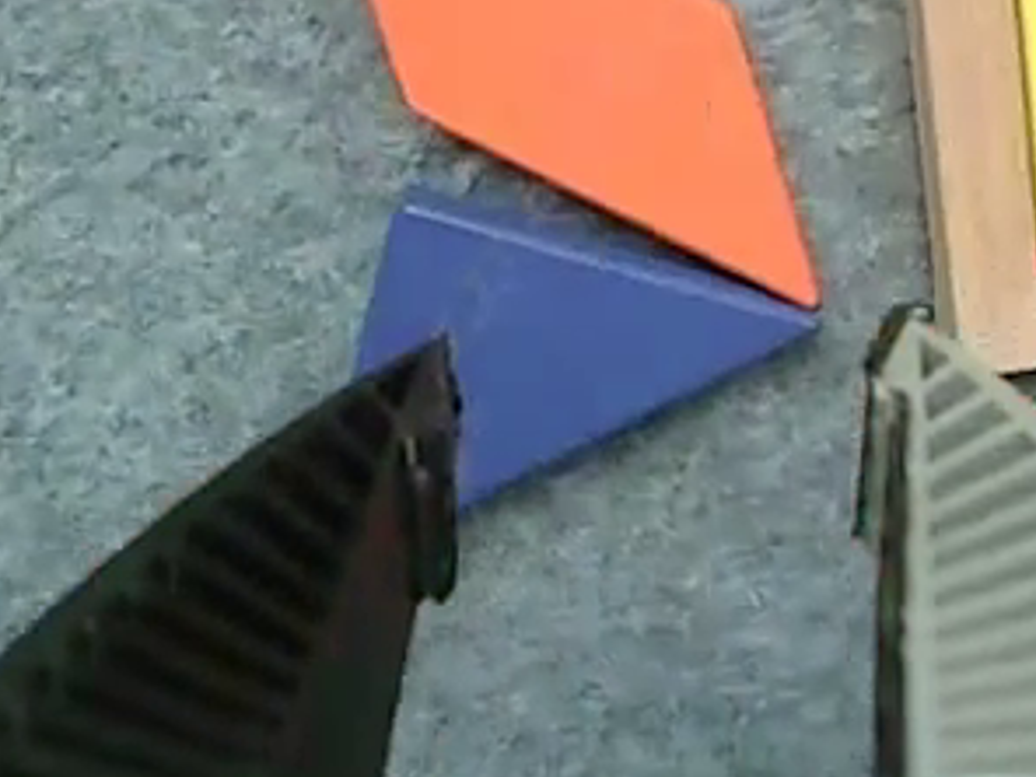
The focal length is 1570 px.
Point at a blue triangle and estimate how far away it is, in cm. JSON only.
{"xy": [561, 334], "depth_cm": 16.9}
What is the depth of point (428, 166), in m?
0.176
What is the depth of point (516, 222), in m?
0.170
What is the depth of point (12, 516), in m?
0.186
